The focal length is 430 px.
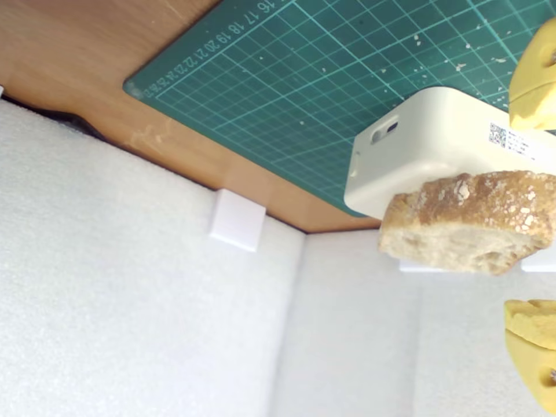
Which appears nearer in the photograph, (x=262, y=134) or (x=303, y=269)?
(x=262, y=134)

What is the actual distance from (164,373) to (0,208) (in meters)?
0.26

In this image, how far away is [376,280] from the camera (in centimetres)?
55.3

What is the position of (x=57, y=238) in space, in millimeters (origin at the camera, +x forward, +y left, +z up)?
(468, 240, -33)

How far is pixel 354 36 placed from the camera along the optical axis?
0.863 feet

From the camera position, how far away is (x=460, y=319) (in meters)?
0.45

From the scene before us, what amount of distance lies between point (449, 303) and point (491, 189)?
0.27 metres

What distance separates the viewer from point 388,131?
1.060 ft

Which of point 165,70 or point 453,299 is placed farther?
point 453,299

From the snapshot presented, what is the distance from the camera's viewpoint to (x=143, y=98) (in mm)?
394

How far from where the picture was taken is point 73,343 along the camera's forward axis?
0.46 metres

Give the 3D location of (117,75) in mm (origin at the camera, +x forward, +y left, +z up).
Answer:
(374, 138, 114)

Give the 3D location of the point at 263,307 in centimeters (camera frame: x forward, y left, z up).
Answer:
(62.4, 2.2, -14.5)

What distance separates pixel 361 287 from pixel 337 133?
0.868ft

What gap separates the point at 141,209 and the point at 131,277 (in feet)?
0.28

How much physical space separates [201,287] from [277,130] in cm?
26.8

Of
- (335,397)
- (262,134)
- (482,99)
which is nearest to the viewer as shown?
(482,99)

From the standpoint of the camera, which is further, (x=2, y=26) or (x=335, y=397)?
(x=335, y=397)

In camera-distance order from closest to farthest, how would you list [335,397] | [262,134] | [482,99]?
[482,99], [262,134], [335,397]

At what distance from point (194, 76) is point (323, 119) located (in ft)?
0.36

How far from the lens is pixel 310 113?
35.5 centimetres

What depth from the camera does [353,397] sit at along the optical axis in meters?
0.52

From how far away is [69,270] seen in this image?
0.47m
